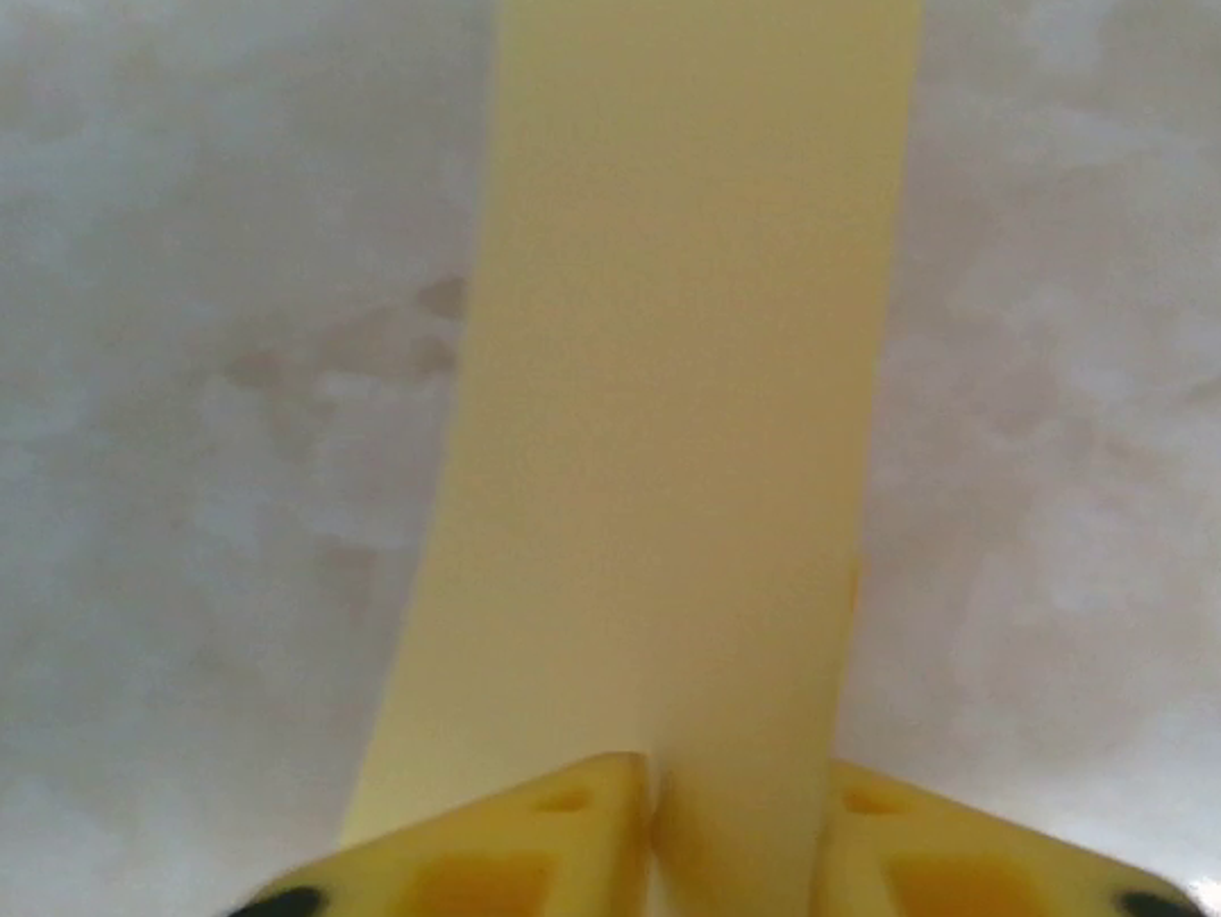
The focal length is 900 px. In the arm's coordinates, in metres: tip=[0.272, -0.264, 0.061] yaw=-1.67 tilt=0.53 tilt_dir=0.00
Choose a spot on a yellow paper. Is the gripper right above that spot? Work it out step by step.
Yellow paper: pixel (638, 570)
Where the gripper would land: (736, 711)
Gap right in the image ~ -0.015 m
Gap up in the image ~ 0.023 m
Image right, in the arm's axes = (cos(yaw), sin(yaw)) = (cos(-1.67), sin(-1.67)) = (-0.099, -0.995)
Image up, in the arm's axes = (-sin(yaw), cos(yaw)) = (0.995, -0.099)
Move = gap right * image right + gap up * image up = -0.015 * (-0.099, -0.995) + 0.023 * (0.995, -0.099) = (0.024, 0.013) m
New position = tip + move = (0.272, -0.264) + (0.024, 0.013) = (0.296, -0.251) m
Distance to move = sqrt(0.024**2 + 0.013**2) = 0.027 m
Lined up (within 0.02 m)? 0.027 >= 0.02, so no
